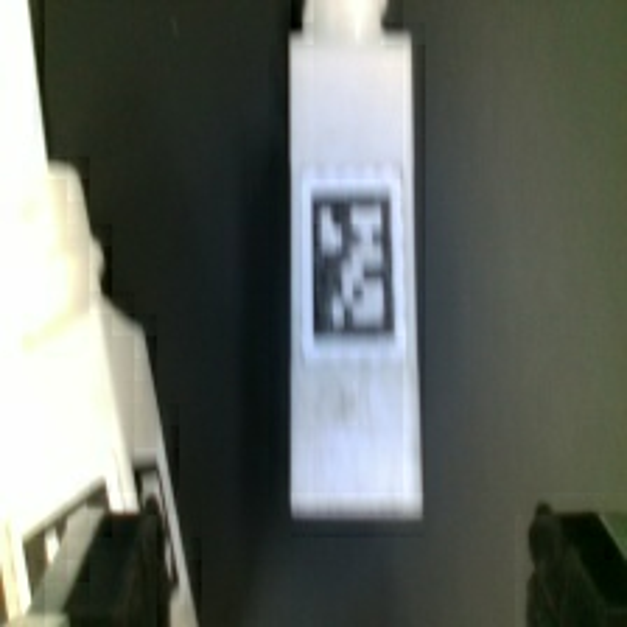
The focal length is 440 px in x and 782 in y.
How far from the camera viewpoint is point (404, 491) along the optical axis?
100mm

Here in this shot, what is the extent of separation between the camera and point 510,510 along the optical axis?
13.2 cm

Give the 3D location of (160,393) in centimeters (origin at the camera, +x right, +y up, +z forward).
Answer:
(-4.6, -1.4, 13.1)

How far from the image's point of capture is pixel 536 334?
0.448ft

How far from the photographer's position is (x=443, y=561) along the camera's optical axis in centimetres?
13.0

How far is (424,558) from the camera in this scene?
0.130 m

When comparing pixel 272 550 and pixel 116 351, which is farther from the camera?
pixel 272 550

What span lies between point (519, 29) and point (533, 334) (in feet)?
0.184

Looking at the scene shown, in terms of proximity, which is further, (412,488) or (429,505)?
(429,505)

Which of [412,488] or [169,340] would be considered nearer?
[412,488]

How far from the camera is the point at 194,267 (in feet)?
0.441

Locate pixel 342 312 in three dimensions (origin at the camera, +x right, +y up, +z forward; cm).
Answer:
(0.6, 0.0, 10.3)

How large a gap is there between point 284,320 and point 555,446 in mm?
85

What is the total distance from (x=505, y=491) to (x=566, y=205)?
5.5 centimetres

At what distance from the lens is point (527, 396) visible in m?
0.135

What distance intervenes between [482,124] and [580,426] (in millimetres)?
60

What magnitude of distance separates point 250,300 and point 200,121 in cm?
3.6

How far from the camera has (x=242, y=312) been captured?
134 mm

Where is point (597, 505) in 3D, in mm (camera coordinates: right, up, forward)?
(84, -33, 133)

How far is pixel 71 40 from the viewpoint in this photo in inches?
5.45

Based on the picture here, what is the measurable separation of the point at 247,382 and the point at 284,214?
0.031 m
